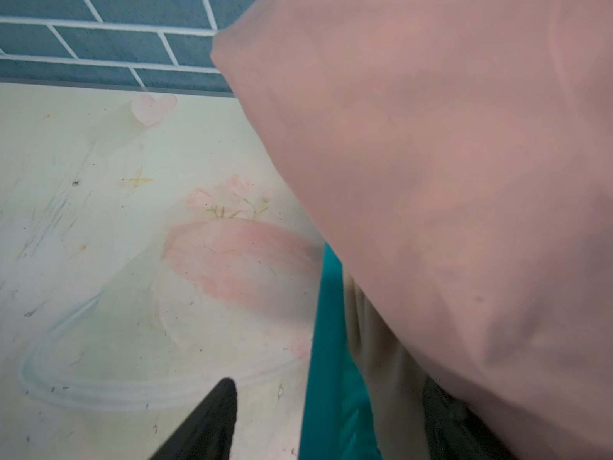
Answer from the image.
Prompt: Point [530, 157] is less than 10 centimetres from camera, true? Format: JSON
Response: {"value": true}

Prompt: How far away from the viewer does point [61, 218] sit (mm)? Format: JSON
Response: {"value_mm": 273}

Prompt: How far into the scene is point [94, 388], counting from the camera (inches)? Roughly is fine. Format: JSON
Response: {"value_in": 8}

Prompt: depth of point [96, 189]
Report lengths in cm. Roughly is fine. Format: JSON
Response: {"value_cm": 29}

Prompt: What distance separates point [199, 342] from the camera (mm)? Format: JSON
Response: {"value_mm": 216}

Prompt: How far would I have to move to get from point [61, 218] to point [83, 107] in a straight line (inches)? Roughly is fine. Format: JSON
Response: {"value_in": 6}

